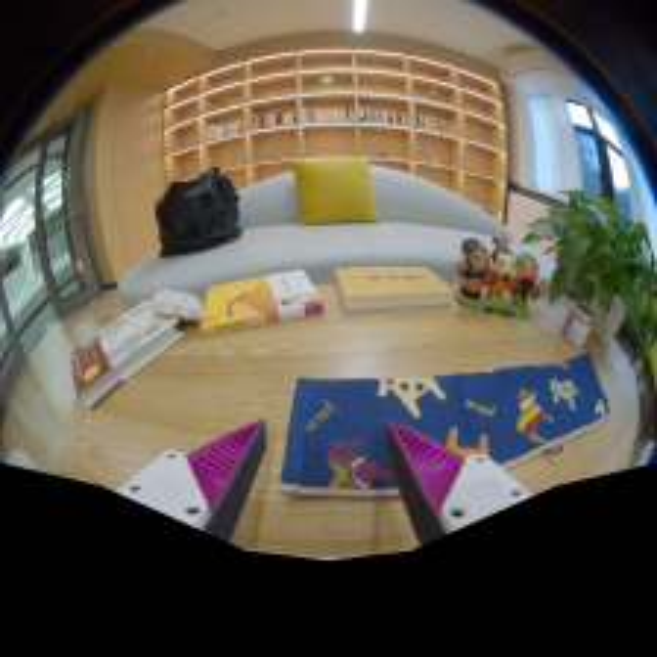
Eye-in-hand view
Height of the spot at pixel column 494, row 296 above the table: 2.2 cm.
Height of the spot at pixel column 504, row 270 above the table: 8.3 cm.
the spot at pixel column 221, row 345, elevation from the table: 0.0 cm.
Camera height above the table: 22.5 cm.
